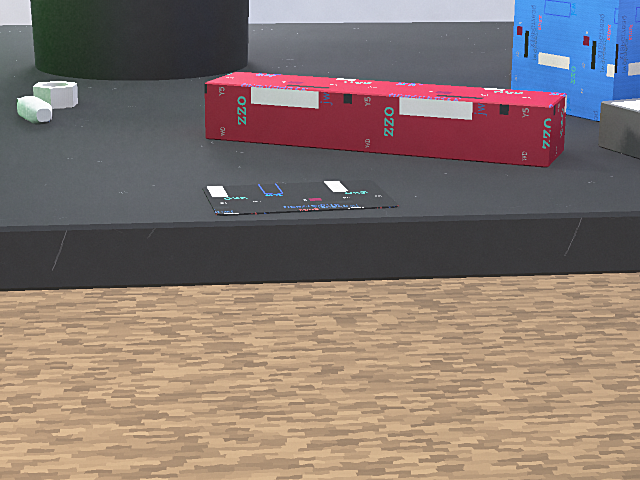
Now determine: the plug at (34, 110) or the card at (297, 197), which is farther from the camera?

plug

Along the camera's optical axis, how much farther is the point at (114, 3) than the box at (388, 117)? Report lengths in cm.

22.7

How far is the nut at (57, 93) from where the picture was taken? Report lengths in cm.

86.3

